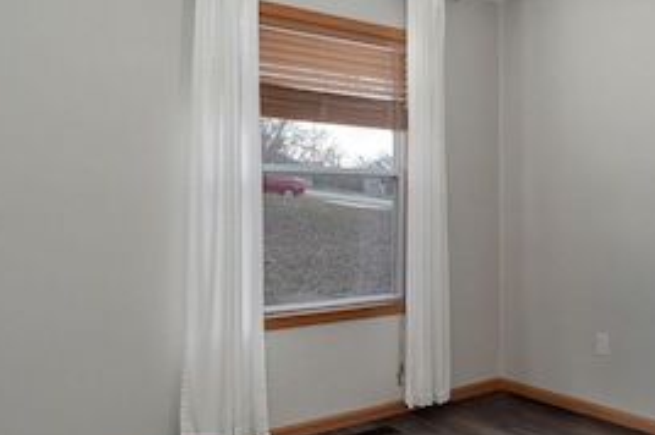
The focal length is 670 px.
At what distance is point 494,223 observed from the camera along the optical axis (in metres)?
4.31

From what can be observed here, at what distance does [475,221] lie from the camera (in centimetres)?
422

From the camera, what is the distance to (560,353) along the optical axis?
391cm

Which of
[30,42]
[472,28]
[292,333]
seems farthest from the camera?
[472,28]

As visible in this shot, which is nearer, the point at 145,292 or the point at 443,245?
the point at 145,292

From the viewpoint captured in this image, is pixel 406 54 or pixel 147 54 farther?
pixel 406 54

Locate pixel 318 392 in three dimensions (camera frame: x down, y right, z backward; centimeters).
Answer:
(92, -2, -362)

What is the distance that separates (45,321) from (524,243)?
2.71 m

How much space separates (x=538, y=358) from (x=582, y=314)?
46 centimetres

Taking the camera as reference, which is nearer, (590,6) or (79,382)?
(79,382)

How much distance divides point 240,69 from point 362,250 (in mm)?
1263

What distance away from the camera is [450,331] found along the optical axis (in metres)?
4.08

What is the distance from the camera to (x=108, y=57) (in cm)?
303

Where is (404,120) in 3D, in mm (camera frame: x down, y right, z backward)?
(-565, 468, -3886)

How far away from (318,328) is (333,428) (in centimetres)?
54

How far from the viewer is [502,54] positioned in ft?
14.1

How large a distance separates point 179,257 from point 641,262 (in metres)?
2.36

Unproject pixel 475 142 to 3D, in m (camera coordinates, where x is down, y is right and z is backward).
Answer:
(-0.48, 0.97, -4.23)

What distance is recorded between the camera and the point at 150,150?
10.2 feet

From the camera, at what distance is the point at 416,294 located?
3789 mm

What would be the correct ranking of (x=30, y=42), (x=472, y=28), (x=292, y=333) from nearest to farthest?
(x=30, y=42) < (x=292, y=333) < (x=472, y=28)

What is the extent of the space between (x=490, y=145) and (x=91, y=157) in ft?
7.96

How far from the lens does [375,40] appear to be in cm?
379
